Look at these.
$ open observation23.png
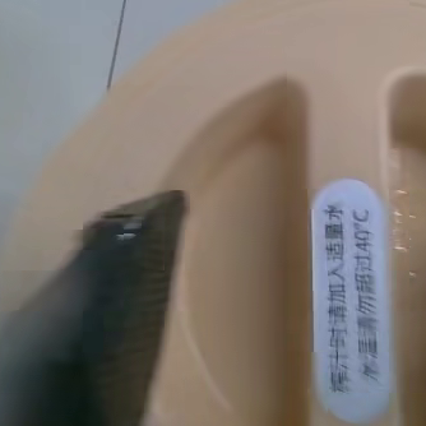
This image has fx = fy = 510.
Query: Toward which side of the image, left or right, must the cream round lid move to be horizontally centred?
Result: left
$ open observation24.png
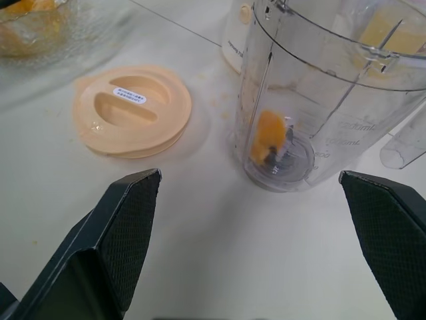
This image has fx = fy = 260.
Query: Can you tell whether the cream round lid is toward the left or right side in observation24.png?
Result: left
